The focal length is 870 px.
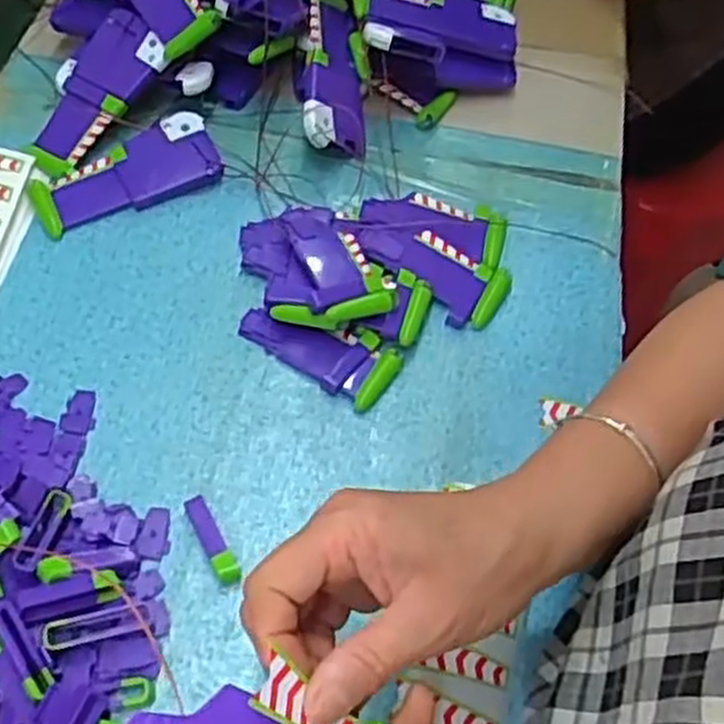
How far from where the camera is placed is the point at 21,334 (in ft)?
1.599

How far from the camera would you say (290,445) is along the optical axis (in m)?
0.465

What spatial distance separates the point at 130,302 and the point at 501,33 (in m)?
0.333

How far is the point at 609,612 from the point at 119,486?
0.242 meters

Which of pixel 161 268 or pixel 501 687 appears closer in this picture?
pixel 501 687

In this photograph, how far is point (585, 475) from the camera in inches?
14.12

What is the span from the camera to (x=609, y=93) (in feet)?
2.078

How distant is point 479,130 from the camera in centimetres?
60.5

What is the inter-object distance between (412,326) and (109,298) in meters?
0.179

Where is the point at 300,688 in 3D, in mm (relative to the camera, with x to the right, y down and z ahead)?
(-21, 111, 300)

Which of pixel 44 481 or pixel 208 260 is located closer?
pixel 44 481

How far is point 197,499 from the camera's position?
43.5 centimetres

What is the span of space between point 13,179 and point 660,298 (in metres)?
0.784

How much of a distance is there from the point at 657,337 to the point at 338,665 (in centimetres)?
23.0

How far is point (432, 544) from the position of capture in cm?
31.3

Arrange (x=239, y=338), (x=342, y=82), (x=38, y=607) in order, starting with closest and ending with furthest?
(x=38, y=607) < (x=239, y=338) < (x=342, y=82)

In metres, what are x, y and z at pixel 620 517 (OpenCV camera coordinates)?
(0.103, 0.062, 0.353)

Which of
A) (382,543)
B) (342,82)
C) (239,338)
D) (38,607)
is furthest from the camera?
(342,82)

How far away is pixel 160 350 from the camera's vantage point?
1.608 ft

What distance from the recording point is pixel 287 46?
1.855 ft

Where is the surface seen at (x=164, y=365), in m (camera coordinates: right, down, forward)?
(-0.111, 0.002, 0.485)

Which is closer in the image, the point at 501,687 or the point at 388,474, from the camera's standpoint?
the point at 501,687

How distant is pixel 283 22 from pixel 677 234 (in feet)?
2.047
